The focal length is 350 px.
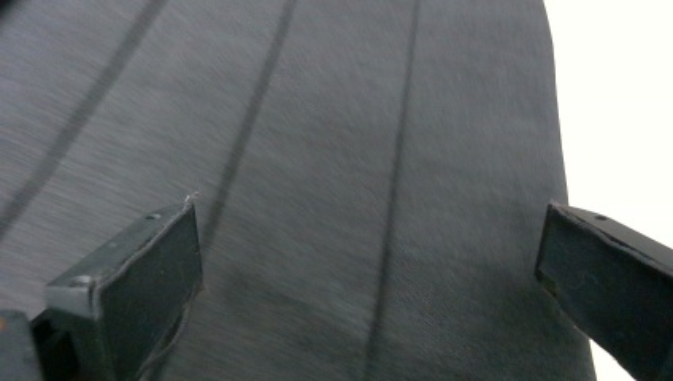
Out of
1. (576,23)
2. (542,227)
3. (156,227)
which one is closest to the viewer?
(156,227)

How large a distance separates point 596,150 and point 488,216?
62 millimetres

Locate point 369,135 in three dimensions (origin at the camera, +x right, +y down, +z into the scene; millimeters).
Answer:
(12, -19, 117)

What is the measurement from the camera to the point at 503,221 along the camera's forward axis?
0.338 feet

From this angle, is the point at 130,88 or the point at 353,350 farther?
the point at 130,88

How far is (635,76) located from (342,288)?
5.73 inches

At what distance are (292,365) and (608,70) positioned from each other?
0.162 metres

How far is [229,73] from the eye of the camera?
0.447ft

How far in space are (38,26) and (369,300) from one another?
0.172 m

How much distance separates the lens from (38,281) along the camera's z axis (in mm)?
94

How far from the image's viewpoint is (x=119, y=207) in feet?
0.336

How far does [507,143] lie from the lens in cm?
11.4

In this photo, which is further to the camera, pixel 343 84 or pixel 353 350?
pixel 343 84

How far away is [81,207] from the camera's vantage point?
0.106m

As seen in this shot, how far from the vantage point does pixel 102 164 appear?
0.401 feet

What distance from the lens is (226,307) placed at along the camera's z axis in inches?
3.75

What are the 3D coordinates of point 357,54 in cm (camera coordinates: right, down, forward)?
(0.9, -5.6, 14.0)

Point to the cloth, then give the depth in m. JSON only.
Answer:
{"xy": [316, 159], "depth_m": 0.117}
